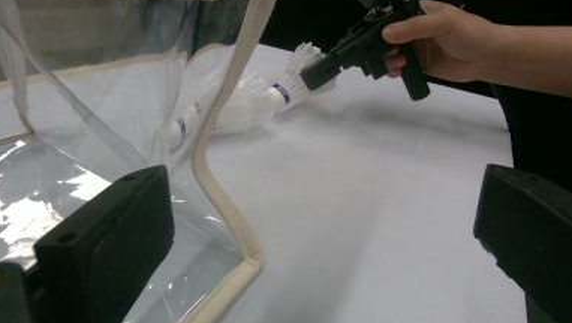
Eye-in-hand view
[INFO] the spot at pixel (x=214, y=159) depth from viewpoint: 0.274 m.
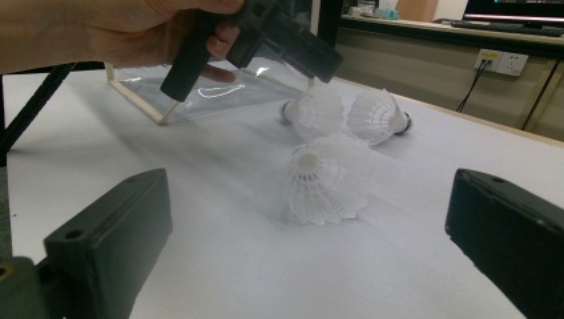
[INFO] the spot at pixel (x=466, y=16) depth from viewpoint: 1.527 m.
